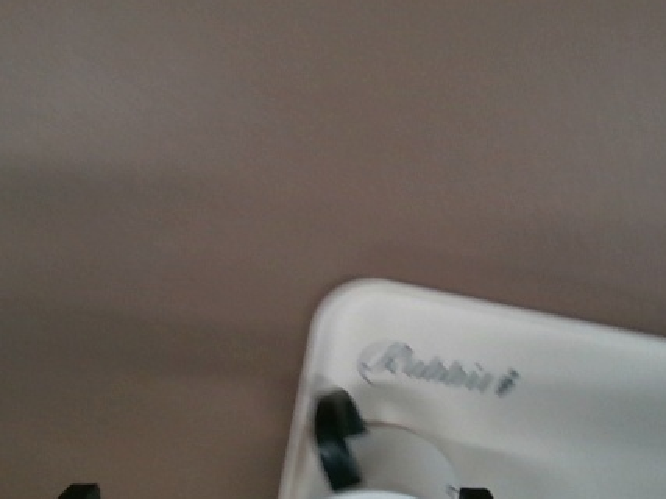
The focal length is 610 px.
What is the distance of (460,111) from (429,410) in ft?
0.541

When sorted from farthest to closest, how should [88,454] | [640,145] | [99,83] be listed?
[88,454], [99,83], [640,145]

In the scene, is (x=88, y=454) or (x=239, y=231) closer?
(x=239, y=231)

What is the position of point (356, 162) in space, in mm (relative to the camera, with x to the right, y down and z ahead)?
(12, -46, 330)

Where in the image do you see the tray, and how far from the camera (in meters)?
[624, 424], 0.332 meters

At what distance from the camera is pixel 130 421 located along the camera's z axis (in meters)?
0.362

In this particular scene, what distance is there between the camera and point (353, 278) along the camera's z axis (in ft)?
1.109

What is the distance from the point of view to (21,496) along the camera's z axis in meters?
0.376

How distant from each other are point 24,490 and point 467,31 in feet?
1.256

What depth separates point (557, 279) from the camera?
32.8 cm

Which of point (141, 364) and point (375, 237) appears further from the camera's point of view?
point (141, 364)

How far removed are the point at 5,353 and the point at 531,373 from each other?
12.35 inches

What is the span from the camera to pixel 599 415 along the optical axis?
13.09 inches

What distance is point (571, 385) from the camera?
332 mm

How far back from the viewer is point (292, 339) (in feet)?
1.134

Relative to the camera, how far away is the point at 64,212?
34.8 centimetres

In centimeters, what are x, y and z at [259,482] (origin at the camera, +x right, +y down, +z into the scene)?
(-4.5, 14.3, 36.0)

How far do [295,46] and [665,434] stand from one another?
0.292m
